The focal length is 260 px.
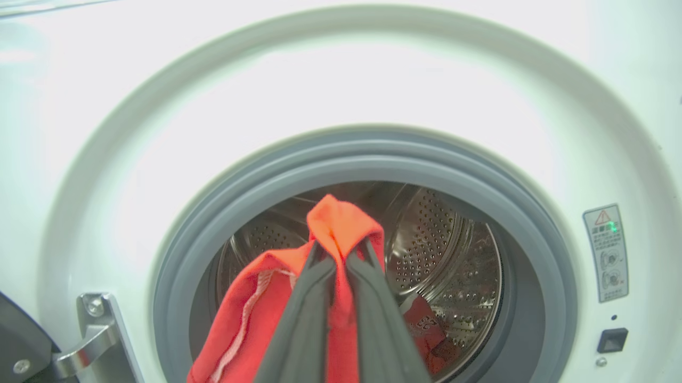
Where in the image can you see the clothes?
(341,223)

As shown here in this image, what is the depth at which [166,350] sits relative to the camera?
0.644ft

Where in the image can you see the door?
[16, 346]

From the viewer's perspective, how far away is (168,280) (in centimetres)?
17.9
